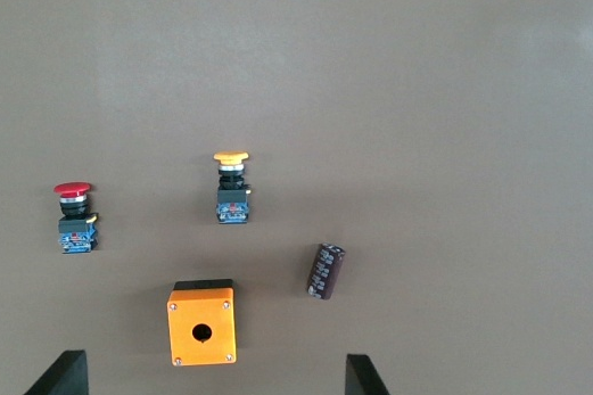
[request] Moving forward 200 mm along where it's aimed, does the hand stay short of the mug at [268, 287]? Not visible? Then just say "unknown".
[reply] unknown
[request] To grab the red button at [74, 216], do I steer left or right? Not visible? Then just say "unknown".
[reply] Left.
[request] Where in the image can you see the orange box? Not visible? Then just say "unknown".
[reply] [202, 327]
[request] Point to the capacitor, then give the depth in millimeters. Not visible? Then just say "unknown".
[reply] [328, 270], 511 mm
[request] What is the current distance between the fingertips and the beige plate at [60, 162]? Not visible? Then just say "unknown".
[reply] unknown
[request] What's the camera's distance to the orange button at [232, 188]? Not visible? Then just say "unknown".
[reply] Roughly 497 mm.
